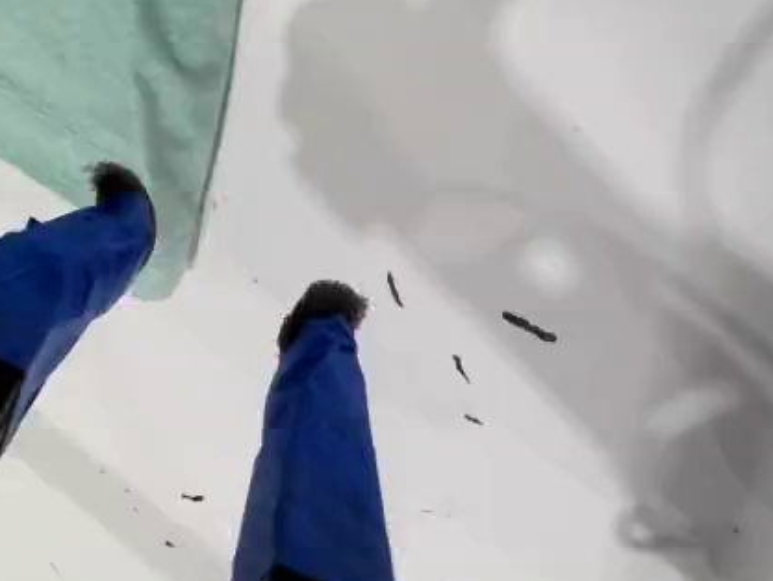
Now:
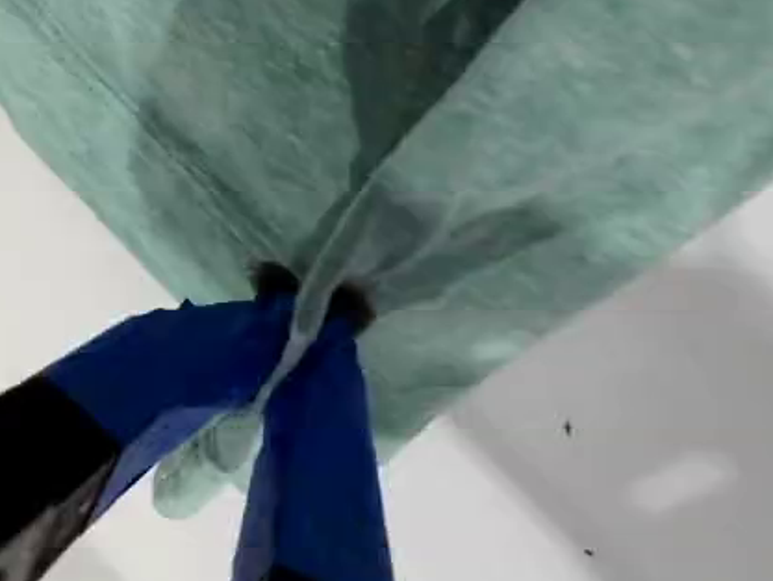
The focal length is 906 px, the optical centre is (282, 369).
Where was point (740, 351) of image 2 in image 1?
[280, 86]
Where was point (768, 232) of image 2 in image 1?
[260, 15]
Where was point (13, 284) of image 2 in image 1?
out of view
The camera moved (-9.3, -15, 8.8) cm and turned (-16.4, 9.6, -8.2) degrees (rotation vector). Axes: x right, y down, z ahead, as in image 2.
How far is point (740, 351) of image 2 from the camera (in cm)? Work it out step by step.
In image 1: (280, 86)
Lens distortion: small
Corrected for the turn = (280, 86) rotated by (16.4, -9.6, 8.2) degrees = (182, -250)
Shift in y = -250 - 351 = -601 px
Pixels from centre = -250 - 369 = -619 px
Depth = (focal length × move down - pixels from centre × move ahead) / shift = (906 × (-15) - (-619) × 8.8) / (-601) = (-13590 - (-5447.2)) / (-601) = -8142.8 / (-601) = 13.5 cm
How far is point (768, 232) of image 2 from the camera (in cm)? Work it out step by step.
In image 1: (260, 15)
Lens distortion: small
Corrected for the turn = (260, 15) rotated by (16.4, -9.6, 8.2) degrees = (170, -352)
Shift in x = 170 - 768 = -598 px
Pixels from centre = 170 - 282 = -112 px
Depth = (focal length × move right - pixels from centre × move ahead) / shift = (906 × (-9.3) - (-112) × 8.8) / (-598) = (-8425.8 - (-985.6)) / (-598) = -7440.2 / (-598) = 12.4 cm
